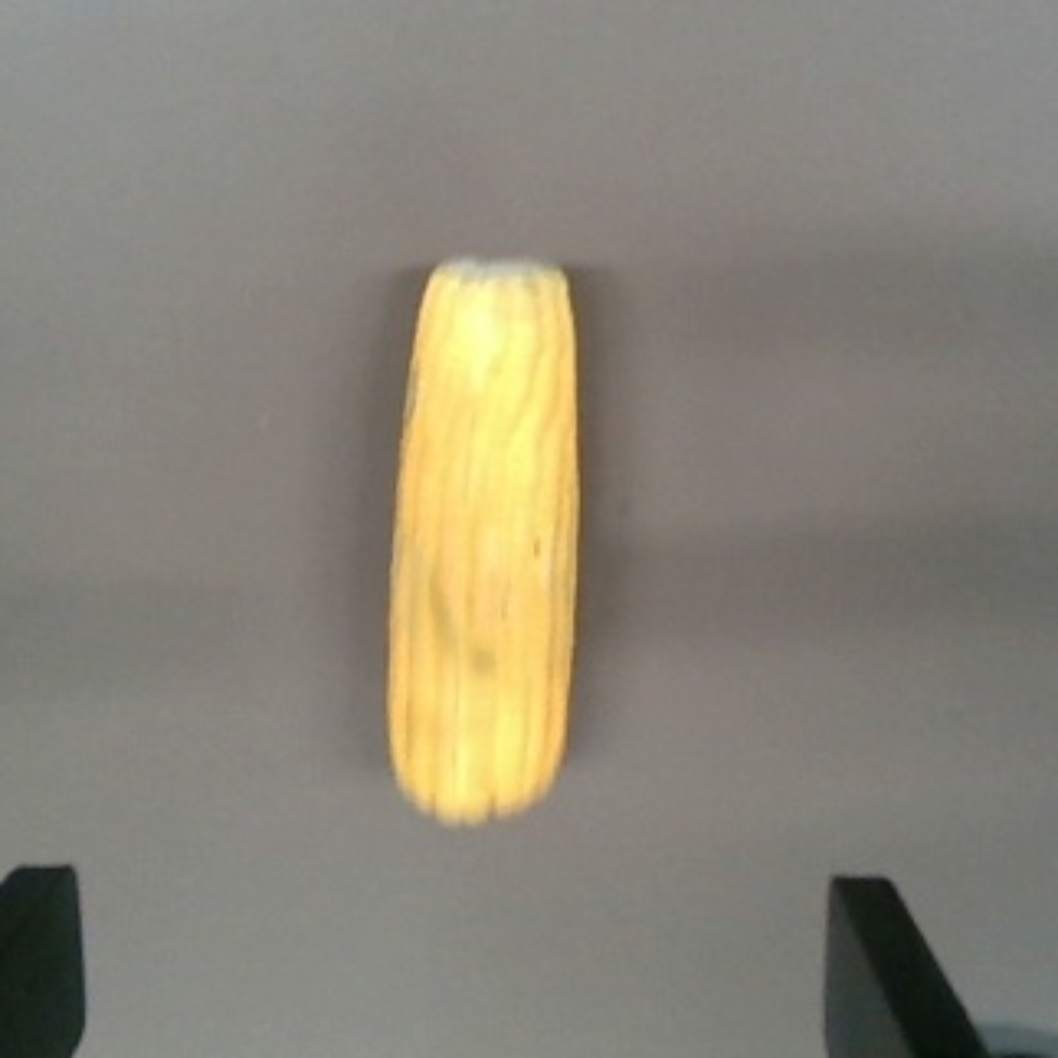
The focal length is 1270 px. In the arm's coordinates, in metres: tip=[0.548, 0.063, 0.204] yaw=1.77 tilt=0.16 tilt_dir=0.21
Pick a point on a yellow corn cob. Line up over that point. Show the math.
Yellow corn cob: pixel (486, 496)
Going straight down, the gripper lands at: (497, 508)
Gap right in the image ≈ -0.002 m
Gap up in the image ≈ 0.004 m
Image right, in the arm's axes = (cos(yaw), sin(yaw)) = (cos(1.77), sin(1.77)) = (-0.198, 0.980)
Image up, in the arm's axes = (-sin(yaw), cos(yaw)) = (-0.980, -0.198)
Move = gap right × image right + gap up × image up = -0.002 × (-0.198, 0.980) + 0.004 × (-0.980, -0.198) = (-0.004, -0.003) m
New position = tip + move = (0.548, 0.063) + (-0.004, -0.003) = (0.544, 0.060) m
Distance to move = √((-0.004)² + (-0.003)²) = 0.005 m
Lined up already (within 0.02 m)? 0.005 < 0.02, so yes
